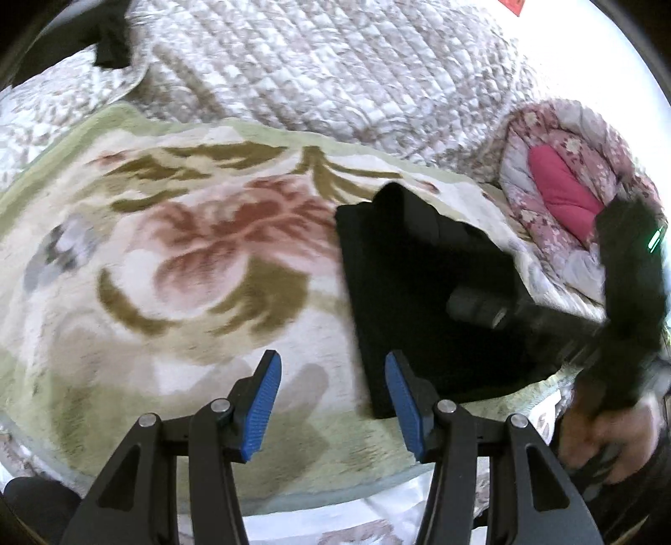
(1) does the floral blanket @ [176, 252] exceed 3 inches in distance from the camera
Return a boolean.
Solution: True
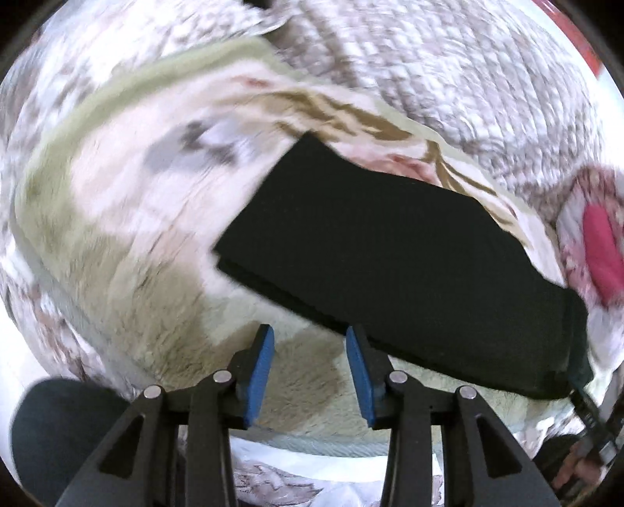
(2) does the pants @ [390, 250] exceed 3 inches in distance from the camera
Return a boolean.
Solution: True
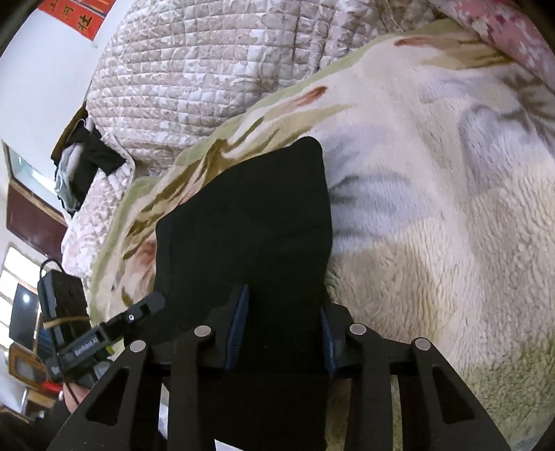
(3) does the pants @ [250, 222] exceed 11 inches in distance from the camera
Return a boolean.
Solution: False
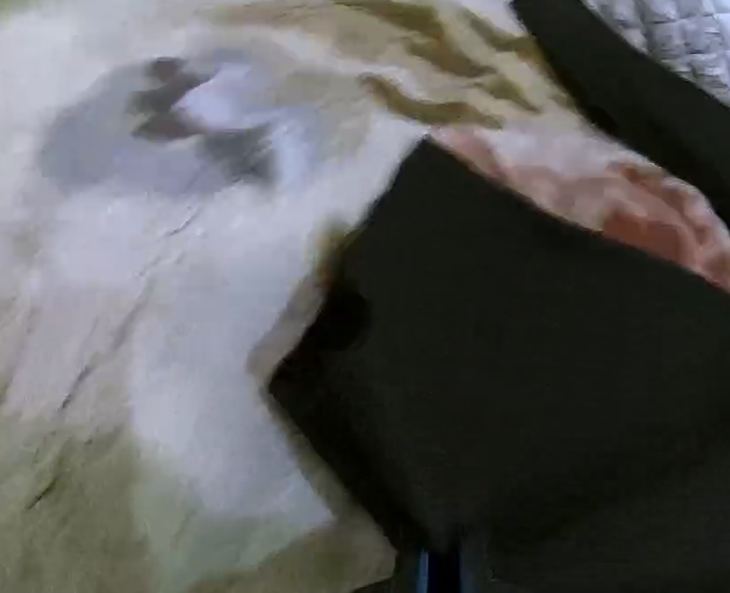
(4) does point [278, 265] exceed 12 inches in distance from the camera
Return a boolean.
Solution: False
